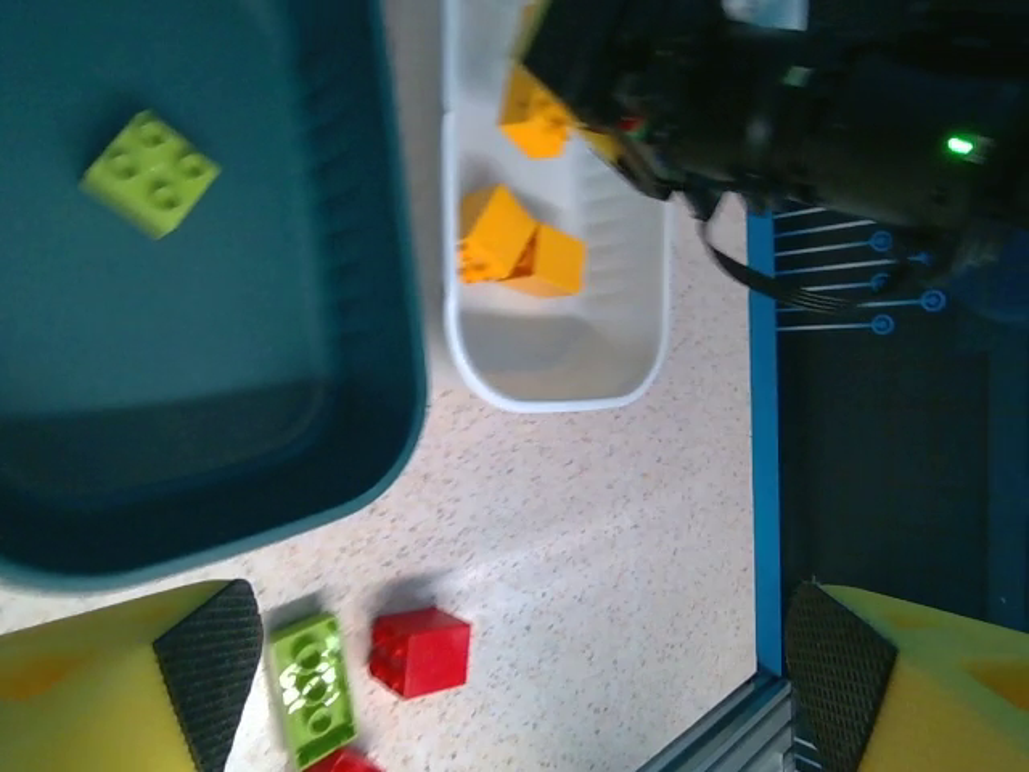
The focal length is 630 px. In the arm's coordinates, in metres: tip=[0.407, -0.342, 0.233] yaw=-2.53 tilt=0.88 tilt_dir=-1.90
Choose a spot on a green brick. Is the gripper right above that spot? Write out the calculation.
Green brick: at (150, 172)
Going straight down, the gripper lands at: (153, 471)
Gap right in the image ~ -0.006 m
Gap up in the image ~ 0.113 m
Image right, in the arm's axes = (cos(yaw), sin(yaw)) = (cos(-2.53), sin(-2.53)) = (-0.819, -0.574)
Image up, in the arm's axes = (-sin(yaw), cos(yaw)) = (0.574, -0.819)
Move = gap right * image right + gap up * image up = -0.006 * (-0.819, -0.574) + 0.113 * (0.574, -0.819) = (0.070, -0.089) m
New position = tip + move = (0.407, -0.342) + (0.070, -0.089) = (0.477, -0.431) m
Distance to move = sqrt(0.070**2 + (-0.089)**2) = 0.113 m
Lined up (within 0.02 m)? 0.113 >= 0.02, so no
